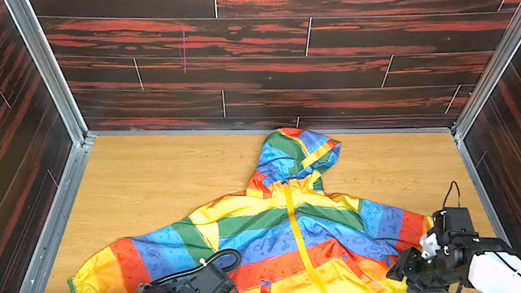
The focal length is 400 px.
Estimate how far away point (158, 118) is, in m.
1.245
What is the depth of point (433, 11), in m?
0.941
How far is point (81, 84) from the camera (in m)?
1.115
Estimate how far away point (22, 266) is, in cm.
97.3
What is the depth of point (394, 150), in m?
1.189
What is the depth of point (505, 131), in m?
1.038
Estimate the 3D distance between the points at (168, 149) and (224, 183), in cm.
21.4
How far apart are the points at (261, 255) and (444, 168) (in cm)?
59.9
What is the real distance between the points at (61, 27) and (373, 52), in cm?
78.5
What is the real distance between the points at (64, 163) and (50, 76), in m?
0.270
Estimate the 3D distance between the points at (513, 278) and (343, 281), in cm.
41.0
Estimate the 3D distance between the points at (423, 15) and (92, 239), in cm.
97.9
